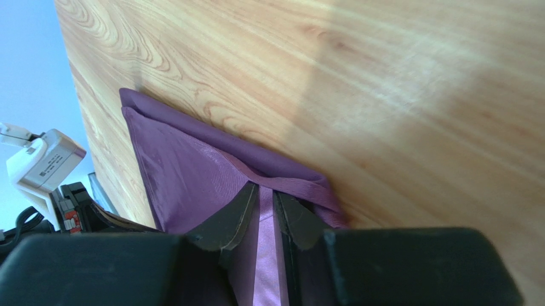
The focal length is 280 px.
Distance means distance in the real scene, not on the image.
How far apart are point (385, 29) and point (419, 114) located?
3.0cm

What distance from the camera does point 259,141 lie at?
0.157 m

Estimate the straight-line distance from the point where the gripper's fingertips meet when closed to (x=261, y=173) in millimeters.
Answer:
10

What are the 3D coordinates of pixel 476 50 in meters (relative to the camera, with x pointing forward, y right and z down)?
(0.076, 0.058, -0.028)

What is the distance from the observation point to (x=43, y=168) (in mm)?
206

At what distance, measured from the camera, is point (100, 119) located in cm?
41.1

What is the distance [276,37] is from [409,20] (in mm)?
58

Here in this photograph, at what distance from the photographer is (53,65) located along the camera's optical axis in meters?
0.485

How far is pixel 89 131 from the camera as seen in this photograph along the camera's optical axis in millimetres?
507

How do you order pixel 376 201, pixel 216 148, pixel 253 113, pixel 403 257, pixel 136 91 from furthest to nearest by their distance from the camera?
pixel 136 91 > pixel 216 148 > pixel 253 113 > pixel 376 201 > pixel 403 257

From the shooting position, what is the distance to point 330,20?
10.4 cm

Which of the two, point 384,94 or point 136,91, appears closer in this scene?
point 384,94

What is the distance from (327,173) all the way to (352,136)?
0.024 metres

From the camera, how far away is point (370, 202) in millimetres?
116

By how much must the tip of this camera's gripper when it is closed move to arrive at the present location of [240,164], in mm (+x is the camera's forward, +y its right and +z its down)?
(15, -17, -10)

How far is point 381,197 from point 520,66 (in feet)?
0.200

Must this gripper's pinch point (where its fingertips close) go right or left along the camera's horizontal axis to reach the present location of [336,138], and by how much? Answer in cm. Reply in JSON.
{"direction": "right", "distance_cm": 3.0}

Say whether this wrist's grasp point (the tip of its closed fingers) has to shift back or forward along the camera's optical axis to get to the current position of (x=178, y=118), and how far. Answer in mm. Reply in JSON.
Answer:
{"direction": "forward", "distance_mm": 62}

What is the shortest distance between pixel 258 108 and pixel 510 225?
0.113 metres

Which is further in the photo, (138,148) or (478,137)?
(138,148)

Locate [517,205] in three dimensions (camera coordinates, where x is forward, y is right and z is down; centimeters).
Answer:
(8.0, 7.3, 1.6)

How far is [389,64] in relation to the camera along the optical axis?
93mm

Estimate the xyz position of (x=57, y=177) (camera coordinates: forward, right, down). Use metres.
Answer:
(0.214, -0.167, 0.020)

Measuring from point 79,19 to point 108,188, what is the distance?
320 millimetres

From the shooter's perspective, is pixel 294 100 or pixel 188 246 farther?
pixel 294 100

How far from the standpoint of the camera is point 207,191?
216mm

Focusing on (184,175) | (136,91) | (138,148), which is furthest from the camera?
(138,148)
